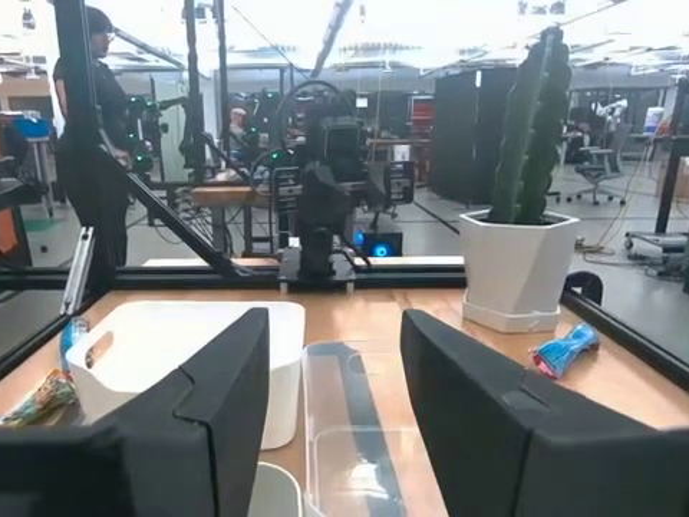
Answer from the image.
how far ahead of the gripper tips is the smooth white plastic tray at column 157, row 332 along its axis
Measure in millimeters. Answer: Approx. 345 mm.
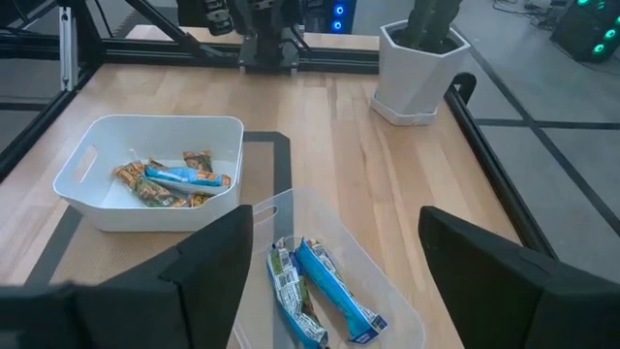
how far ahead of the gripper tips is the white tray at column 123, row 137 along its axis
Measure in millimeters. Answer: Approx. 337 mm.
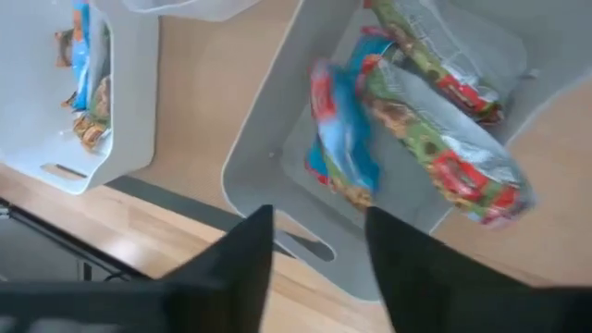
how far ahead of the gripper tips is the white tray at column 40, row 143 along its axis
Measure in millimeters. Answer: Approx. 235 mm.
